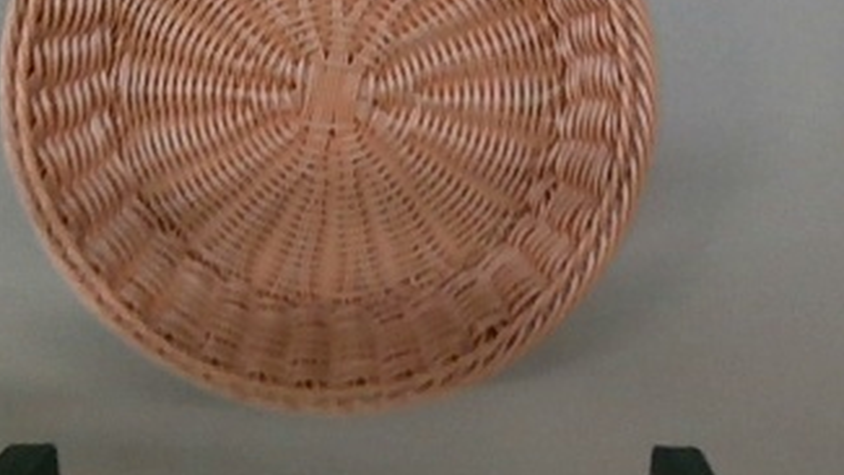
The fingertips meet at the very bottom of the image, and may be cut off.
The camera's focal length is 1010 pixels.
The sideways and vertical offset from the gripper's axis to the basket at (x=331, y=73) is 38 millimeters left and 30 millimeters up.
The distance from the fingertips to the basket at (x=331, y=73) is 339 millimeters.
